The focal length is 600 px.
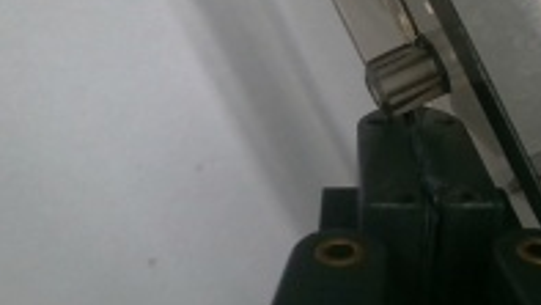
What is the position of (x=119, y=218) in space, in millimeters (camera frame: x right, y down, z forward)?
(-32, 14, 136)

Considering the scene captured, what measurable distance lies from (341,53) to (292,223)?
1.60 inches

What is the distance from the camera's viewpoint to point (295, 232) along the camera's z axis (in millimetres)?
136

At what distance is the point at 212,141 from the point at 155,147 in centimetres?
1.2

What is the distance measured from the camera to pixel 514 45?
12.6cm

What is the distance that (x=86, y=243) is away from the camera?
136 millimetres

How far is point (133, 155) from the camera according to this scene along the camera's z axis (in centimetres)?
13.7

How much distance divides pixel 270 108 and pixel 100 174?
1.55 inches

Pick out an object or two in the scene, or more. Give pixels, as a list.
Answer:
- small clear handle (366, 4)

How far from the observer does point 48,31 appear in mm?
138

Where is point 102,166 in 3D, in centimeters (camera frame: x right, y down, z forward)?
(-3.6, 0.3, 13.6)

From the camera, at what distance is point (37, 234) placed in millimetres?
136

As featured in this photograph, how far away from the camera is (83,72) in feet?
0.450

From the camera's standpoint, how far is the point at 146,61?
5.41 inches

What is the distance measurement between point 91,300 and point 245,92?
0.055 metres
